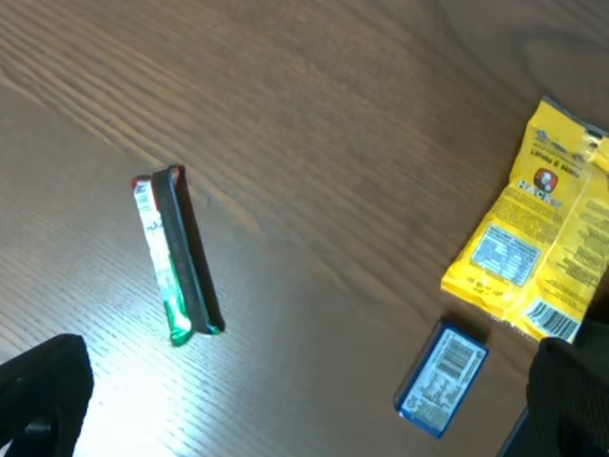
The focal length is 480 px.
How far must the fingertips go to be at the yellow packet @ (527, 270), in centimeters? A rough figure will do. 31 cm.
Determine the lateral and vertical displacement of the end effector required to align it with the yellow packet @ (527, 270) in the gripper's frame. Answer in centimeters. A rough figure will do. Right by 17 cm, down by 14 cm.
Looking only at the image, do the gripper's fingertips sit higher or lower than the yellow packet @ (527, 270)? Lower.
